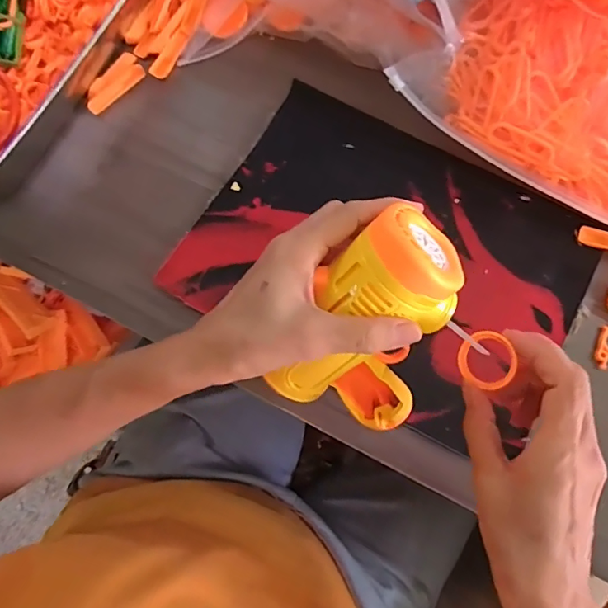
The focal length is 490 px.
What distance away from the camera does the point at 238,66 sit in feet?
1.503

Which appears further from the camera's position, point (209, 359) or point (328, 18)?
point (328, 18)

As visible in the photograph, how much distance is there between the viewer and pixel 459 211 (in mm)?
418

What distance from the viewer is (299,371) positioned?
29.7 cm

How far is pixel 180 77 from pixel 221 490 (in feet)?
1.253

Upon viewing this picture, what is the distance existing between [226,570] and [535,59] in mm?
428

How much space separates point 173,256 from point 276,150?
132 millimetres

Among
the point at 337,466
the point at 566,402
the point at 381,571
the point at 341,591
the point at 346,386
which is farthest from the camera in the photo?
the point at 337,466

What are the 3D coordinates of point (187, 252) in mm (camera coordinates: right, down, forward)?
(-99, -47, 420)

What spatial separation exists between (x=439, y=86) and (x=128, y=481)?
44.6 centimetres

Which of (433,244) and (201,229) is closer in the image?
(433,244)

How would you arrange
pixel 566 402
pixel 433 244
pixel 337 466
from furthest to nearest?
1. pixel 337 466
2. pixel 433 244
3. pixel 566 402

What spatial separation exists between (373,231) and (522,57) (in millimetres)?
228

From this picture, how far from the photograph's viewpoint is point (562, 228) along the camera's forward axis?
15.99 inches

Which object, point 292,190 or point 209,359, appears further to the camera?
point 292,190

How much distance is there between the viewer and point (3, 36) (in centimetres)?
41.7

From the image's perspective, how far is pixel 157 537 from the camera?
0.333 m

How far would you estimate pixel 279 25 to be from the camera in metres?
0.447

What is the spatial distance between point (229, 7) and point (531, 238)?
0.348 m

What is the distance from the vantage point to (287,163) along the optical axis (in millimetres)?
436

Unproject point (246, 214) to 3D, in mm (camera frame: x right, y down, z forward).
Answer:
(-50, -80, 428)

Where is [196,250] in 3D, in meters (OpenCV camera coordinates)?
(-0.091, -0.048, 0.422)

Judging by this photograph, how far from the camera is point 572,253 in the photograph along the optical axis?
40.5cm
